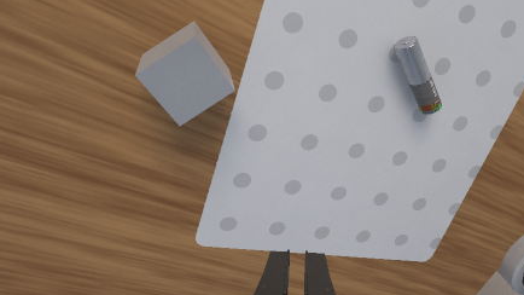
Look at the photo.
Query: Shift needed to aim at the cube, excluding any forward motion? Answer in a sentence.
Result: Shift it 2.7 inches to the left and 1.9 inches up.
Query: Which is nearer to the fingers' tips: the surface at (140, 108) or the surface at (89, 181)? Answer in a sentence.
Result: I'd say the surface at (140, 108).
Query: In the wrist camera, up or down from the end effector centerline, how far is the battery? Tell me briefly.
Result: Around 1.4 inches up, I think.
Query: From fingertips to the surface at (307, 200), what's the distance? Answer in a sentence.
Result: The fingertips are 8.1 inches from the surface at (307, 200).
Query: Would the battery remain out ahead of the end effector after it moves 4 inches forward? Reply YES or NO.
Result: YES.
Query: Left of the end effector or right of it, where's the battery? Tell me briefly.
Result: Hmm, right.
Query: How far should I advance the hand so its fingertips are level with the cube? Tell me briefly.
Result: Still 4.1 inches.
